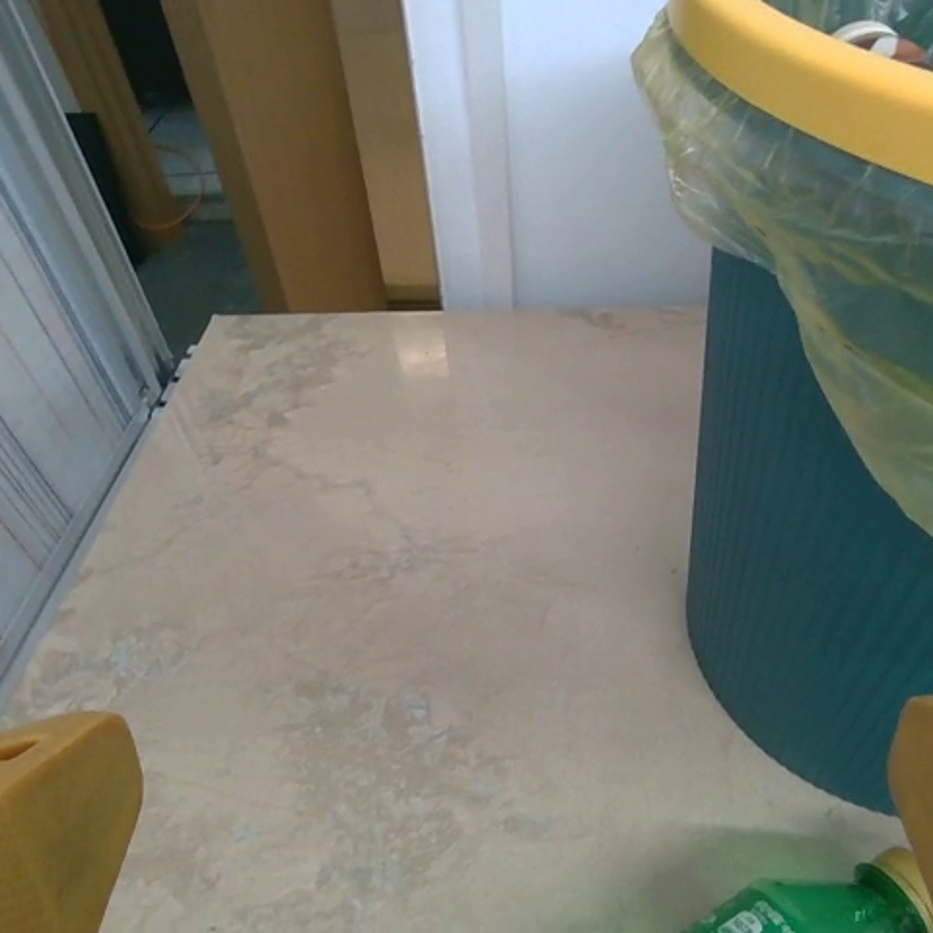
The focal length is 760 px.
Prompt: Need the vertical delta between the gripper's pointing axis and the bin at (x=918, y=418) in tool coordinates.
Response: 0.7 cm up

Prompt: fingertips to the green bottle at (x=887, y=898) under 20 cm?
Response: no

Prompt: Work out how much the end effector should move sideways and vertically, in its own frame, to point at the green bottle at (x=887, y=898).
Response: 13.9 cm to the right, 19.1 cm down

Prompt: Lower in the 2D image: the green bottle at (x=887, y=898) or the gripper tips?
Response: the green bottle at (x=887, y=898)

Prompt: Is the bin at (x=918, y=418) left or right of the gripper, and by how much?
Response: 9.1 cm to the right

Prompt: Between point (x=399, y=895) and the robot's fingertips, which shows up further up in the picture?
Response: the robot's fingertips

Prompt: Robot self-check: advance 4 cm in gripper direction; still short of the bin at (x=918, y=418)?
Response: yes

